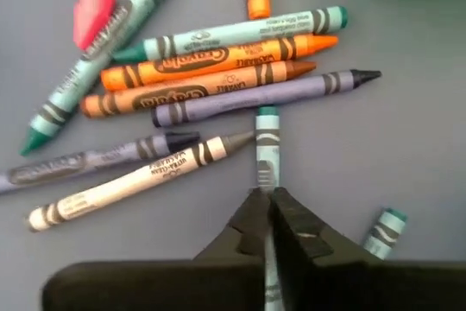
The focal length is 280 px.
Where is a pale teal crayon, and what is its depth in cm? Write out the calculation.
Location: (324, 21)
Endpoints: (114, 56), (347, 16)
Span in pixels = √((347 - 114)² + (56 - 16)²) = 236 px
Actual span ≈ 9.2 cm
Depth = focal length × actual span / span in pixels = 280 × 9.2 / 236 = 10.9 cm
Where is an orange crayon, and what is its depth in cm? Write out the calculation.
Location: (223, 59)
Endpoints: (102, 81), (337, 39)
Span in pixels = √((337 - 102)² + (81 - 39)²) = 239 px
Actual span ≈ 9.3 cm
Depth = focal length × actual span / span in pixels = 280 × 9.3 / 239 = 10.9 cm
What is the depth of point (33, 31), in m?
0.112
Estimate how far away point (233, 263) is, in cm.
3.6
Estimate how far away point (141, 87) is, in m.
0.106
